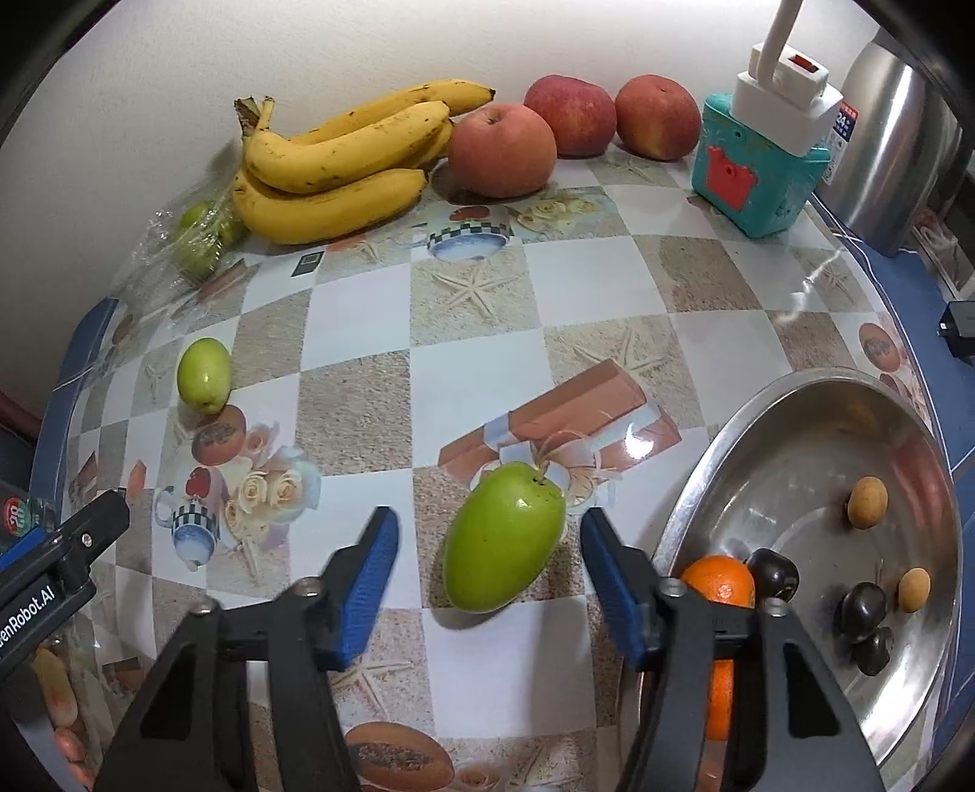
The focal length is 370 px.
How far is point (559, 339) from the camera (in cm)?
17.5
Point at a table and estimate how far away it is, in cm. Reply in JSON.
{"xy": [476, 342], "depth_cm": 18.2}
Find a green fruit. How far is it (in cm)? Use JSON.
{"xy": [503, 543], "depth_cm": 11.5}
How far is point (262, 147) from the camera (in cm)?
18.7
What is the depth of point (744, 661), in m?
0.056
